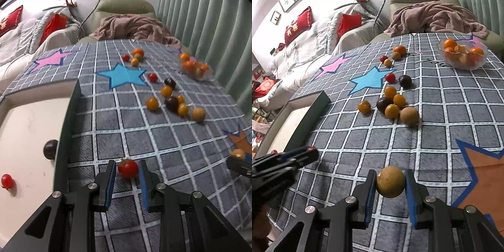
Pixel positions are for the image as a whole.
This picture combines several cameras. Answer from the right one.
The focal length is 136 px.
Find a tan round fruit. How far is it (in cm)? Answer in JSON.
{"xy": [391, 182], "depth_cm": 10.1}
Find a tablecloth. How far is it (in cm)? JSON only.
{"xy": [459, 104], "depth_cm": 19.3}
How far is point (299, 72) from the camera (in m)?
1.20
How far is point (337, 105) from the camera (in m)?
0.28
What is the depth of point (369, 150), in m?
0.19
